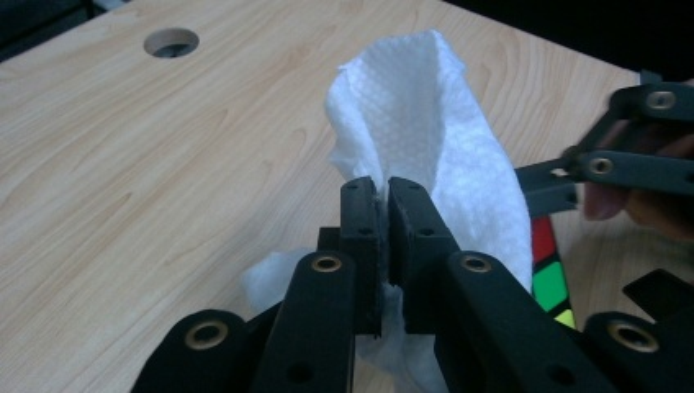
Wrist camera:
**What's the camera depth reading for pixel (231, 289)?**
20.9 centimetres.

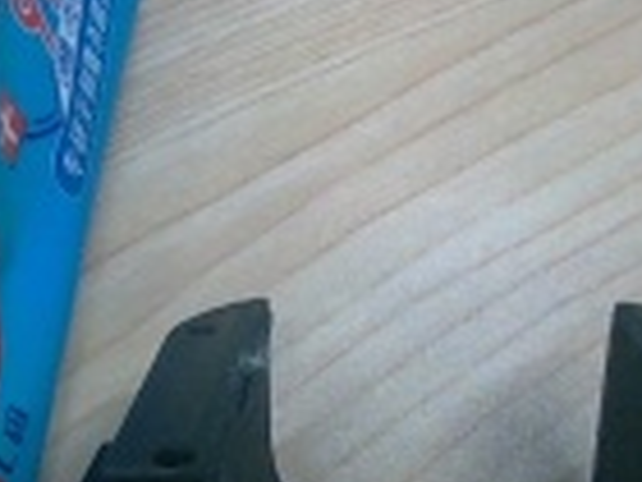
**What's the camera depth reading for pixel (318, 346)?**
11.8 centimetres.

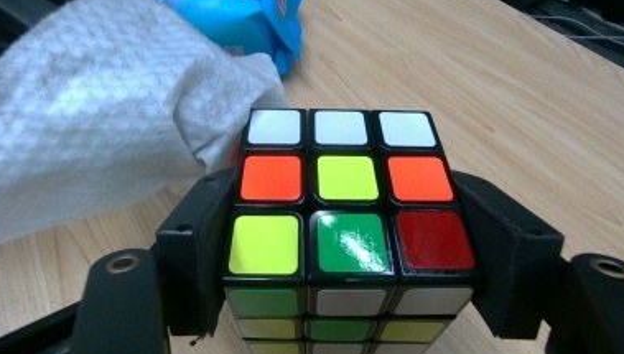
**What's the camera depth reading for pixel (140, 244)?**
19.0 centimetres.

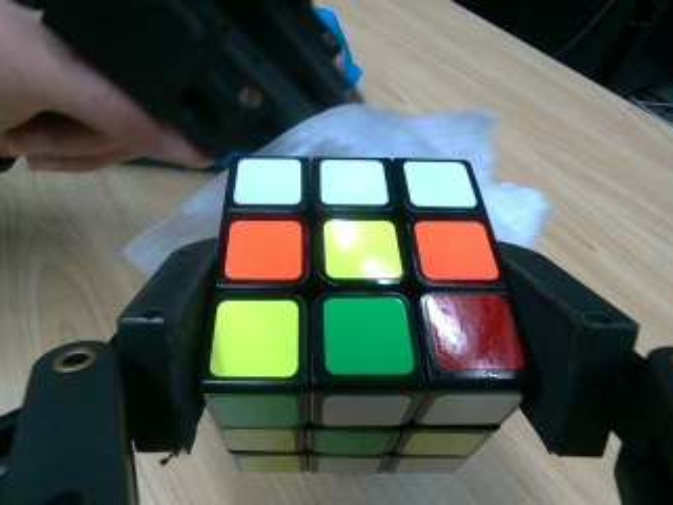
**What's the camera depth reading for pixel (343, 129)?**
11.0 centimetres.

